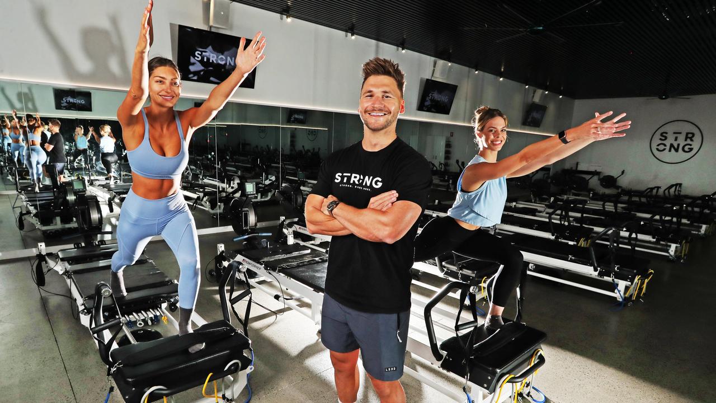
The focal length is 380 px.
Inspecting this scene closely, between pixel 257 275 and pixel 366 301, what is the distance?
10.0 ft

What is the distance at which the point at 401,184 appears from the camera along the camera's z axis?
1.49 metres

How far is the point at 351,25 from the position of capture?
6590mm

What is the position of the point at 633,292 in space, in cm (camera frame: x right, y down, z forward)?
(315, 104, 432)

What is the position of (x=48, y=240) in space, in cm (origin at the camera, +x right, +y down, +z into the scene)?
(-405, 52, 495)

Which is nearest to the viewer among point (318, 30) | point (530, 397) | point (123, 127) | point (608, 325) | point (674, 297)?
point (123, 127)

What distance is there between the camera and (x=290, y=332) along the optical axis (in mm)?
3164

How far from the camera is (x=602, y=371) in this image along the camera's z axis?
278 centimetres

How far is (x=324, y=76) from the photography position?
6.81 metres

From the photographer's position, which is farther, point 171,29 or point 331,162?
point 171,29

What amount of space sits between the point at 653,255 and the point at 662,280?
158 centimetres

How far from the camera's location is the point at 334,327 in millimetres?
1698

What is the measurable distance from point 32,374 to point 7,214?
3.66 m

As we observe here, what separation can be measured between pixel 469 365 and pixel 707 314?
3.60 meters

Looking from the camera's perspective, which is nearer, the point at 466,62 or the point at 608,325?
the point at 608,325

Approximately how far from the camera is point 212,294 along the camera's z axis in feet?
12.7

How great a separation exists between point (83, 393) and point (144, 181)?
1409mm

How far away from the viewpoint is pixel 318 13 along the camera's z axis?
6059mm

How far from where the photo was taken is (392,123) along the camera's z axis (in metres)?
1.57

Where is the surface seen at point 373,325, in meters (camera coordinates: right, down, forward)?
(0.06, 0.51, 1.55)

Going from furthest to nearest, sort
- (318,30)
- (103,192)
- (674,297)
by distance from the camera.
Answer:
1. (318,30)
2. (103,192)
3. (674,297)

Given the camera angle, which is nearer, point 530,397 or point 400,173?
point 400,173

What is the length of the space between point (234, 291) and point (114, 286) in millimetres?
1638
